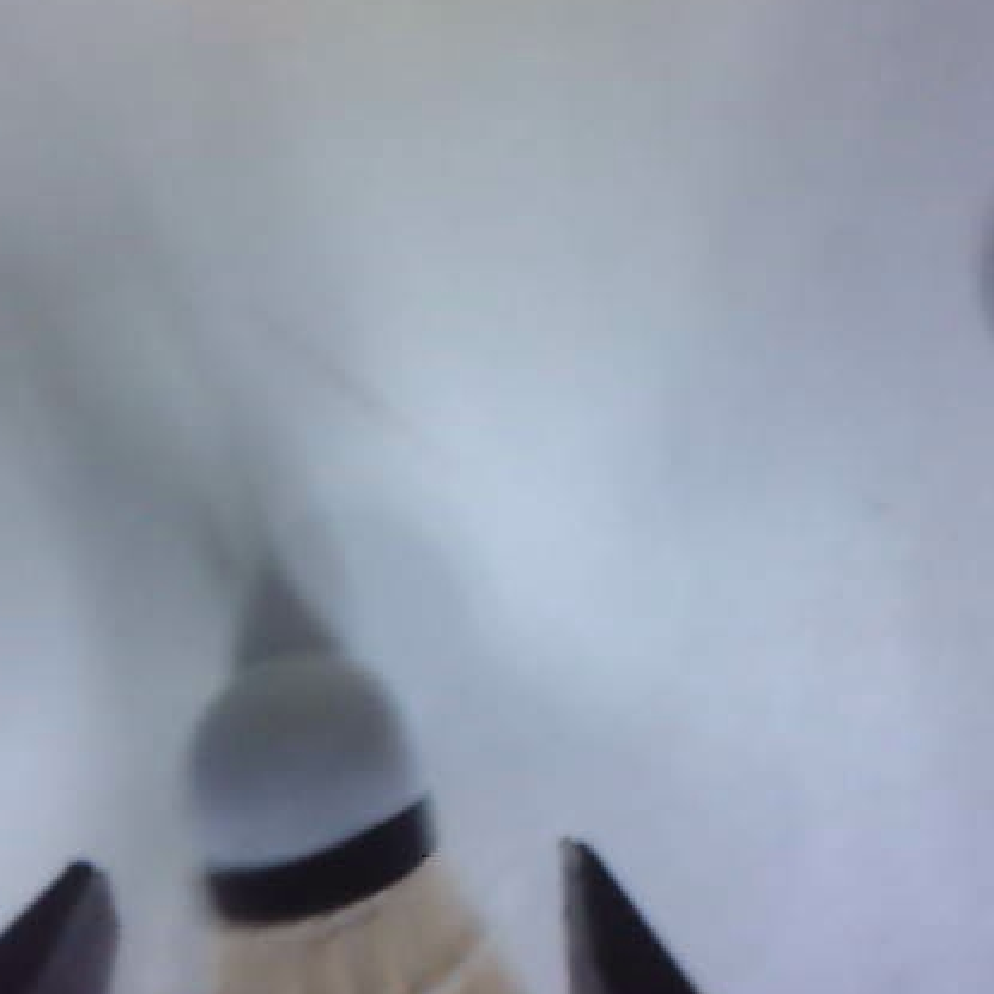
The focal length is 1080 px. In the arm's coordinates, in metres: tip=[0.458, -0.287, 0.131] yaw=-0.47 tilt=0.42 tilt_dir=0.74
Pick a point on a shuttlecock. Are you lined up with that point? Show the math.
Shuttlecock: pixel (365, 899)
Going straight down, the gripper lands at: (322, 774)
Error right in the picture ≈ 0.005 m
Error up in the picture ≈ -0.013 m
Picture right, in the arm's axes = (cos(yaw), sin(yaw)) = (cos(-0.47), sin(-0.47)) = (0.892, -0.453)
Picture up, in the arm's axes = (-sin(yaw), cos(yaw)) = (0.453, 0.892)
Move = error right · picture right + error up · picture up = 0.005 · (0.892, -0.453) + (-0.013) · (0.453, 0.892) = (-0.001, -0.014) m
New position = tip + move = (0.458, -0.287) + (-0.001, -0.014) = (0.457, -0.301) m
Distance to move = √((-0.001)² + (-0.014)²) = 0.014 m
Lined up (within 0.02 m)? 0.014 < 0.02, so yes
